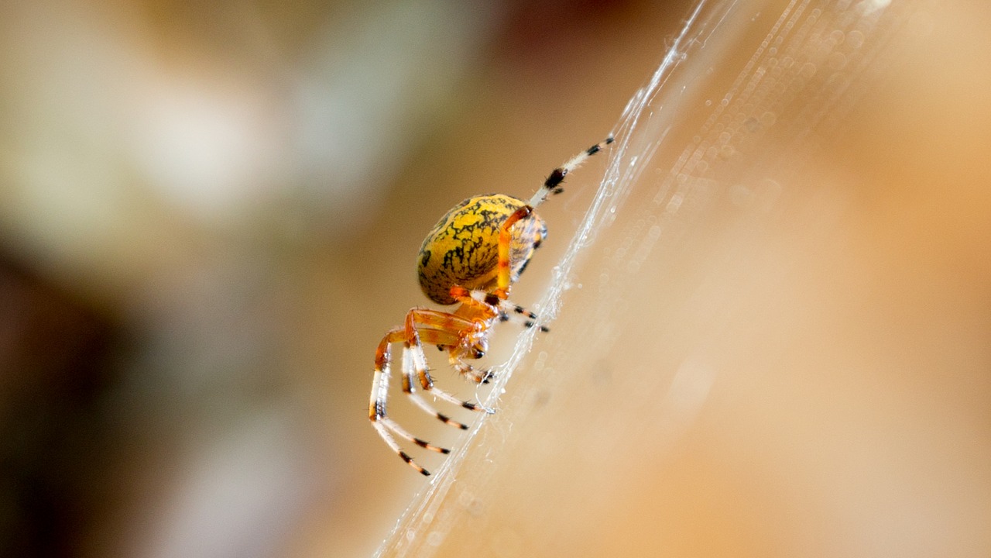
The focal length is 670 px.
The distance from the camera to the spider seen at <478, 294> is 0.053 meters.
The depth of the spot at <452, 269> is 0.055 meters.
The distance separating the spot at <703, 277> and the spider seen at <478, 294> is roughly 0.022 meters.
